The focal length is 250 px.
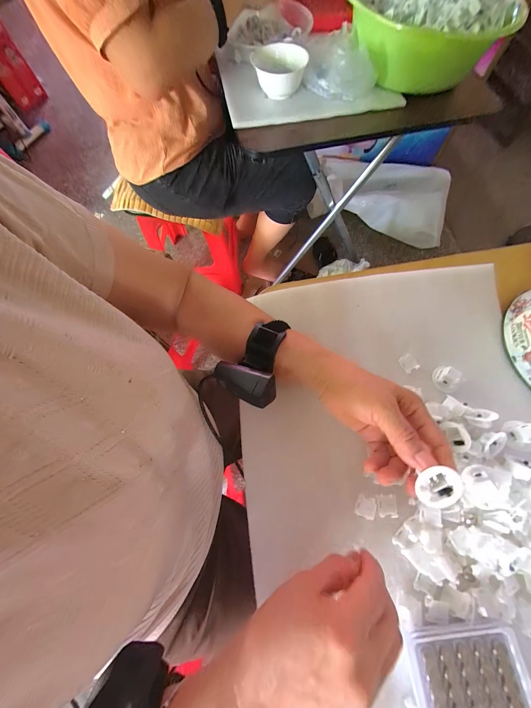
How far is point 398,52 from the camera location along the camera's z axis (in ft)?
1.626

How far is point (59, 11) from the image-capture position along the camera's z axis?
0.426 metres

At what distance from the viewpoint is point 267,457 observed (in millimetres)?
306

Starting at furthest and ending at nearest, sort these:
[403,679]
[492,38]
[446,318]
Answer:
[492,38]
[446,318]
[403,679]

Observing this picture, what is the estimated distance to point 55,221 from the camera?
187 mm

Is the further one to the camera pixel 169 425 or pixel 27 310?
pixel 169 425

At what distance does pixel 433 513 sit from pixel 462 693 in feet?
0.419

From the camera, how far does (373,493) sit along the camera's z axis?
10.50 inches

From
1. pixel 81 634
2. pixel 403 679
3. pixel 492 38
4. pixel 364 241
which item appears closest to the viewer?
pixel 81 634

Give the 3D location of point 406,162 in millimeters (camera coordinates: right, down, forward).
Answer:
(655, -890, 1142)

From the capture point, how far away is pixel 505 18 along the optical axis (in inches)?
18.43

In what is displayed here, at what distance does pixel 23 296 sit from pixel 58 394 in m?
0.067

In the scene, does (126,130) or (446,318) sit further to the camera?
(126,130)

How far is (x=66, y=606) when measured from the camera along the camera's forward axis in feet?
0.462

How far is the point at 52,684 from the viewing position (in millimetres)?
135

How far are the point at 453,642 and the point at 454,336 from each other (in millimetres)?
338

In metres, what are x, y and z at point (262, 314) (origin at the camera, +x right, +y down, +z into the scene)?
(-0.003, -0.047, 0.291)

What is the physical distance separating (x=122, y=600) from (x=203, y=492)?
15.5 cm

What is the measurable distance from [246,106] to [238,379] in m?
0.702

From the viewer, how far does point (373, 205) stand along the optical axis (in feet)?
3.698

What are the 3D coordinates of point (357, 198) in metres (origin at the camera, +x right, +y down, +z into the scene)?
(0.398, -0.671, 1.060)

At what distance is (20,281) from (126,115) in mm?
649

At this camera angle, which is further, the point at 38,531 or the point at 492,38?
the point at 492,38
